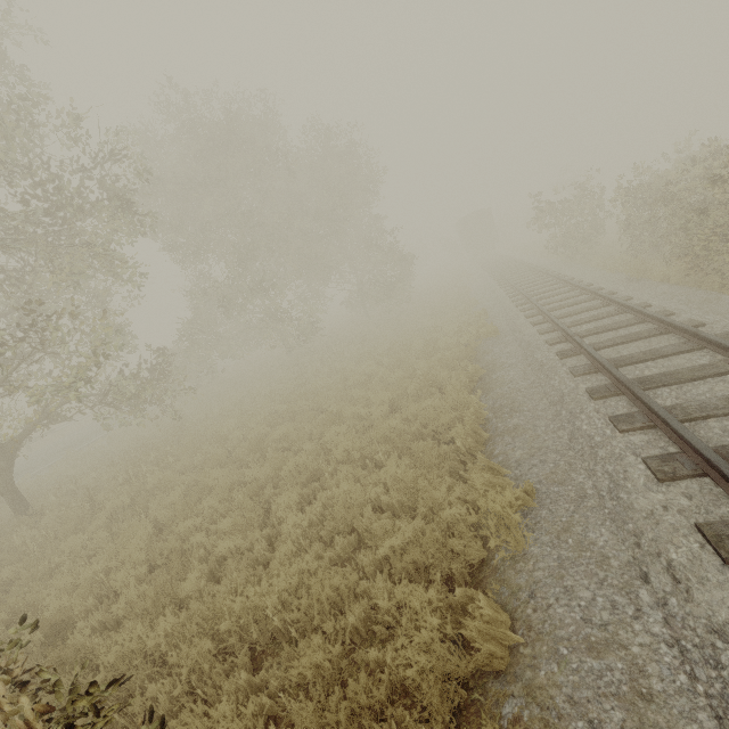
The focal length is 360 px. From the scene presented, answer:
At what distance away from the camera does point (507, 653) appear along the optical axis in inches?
123

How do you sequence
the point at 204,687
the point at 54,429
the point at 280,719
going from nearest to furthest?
the point at 280,719 → the point at 204,687 → the point at 54,429

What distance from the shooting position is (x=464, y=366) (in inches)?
422

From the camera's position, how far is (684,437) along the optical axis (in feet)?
13.1

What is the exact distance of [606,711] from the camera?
242 centimetres

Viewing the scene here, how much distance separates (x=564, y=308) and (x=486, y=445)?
275 inches

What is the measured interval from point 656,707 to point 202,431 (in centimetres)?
1386

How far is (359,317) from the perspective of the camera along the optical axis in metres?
30.6

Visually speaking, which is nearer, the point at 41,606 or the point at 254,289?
the point at 41,606

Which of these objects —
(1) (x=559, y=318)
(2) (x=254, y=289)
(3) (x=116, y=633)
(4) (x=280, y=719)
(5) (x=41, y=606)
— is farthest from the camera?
(2) (x=254, y=289)

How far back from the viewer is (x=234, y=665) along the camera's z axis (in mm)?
4117

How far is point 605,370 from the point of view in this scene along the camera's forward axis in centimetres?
632

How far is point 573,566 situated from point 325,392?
33.0ft

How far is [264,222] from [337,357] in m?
8.42

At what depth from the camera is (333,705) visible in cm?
295

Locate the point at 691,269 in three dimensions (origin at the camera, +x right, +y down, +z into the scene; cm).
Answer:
(887, -258, 988)

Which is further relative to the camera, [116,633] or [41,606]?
[41,606]

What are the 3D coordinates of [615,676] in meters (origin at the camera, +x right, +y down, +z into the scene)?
(1.77, 2.20, 2.57)

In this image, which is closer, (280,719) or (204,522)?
(280,719)

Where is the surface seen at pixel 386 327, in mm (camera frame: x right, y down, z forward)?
(1244, -2074, 20422)

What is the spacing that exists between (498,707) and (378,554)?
2.14m

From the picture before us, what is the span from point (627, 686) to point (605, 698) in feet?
0.58

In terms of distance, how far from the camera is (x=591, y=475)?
4.43 meters
